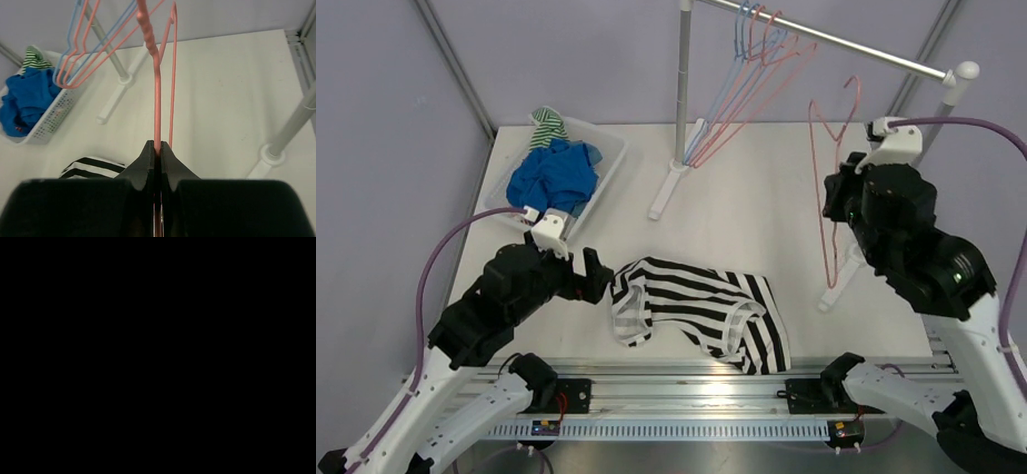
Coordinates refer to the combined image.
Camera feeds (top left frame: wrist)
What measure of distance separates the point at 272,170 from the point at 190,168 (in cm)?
20.4

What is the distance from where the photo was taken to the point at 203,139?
559 mm

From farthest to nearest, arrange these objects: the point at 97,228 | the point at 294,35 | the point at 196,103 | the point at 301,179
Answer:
the point at 294,35, the point at 196,103, the point at 301,179, the point at 97,228

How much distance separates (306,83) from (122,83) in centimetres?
58.8

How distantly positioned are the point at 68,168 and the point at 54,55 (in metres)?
0.441

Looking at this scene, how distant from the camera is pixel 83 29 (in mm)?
735

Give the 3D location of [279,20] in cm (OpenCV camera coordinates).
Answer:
(40.7, -33.9, 64.9)

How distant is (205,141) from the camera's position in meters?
0.554

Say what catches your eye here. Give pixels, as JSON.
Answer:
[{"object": "thin pink wire hanger", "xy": [157, 93]}]

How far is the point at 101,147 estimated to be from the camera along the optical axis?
0.619 meters

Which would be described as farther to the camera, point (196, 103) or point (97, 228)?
point (196, 103)

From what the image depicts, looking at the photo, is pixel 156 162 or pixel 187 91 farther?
pixel 187 91

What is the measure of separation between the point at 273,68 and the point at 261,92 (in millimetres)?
102

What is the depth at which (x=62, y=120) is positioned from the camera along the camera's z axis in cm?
70.1

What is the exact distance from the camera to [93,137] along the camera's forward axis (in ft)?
2.110

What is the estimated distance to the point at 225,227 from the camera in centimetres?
2.9

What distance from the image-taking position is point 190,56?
0.706m

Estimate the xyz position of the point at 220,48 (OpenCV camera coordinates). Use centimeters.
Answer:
(21.9, -26.1, 69.2)
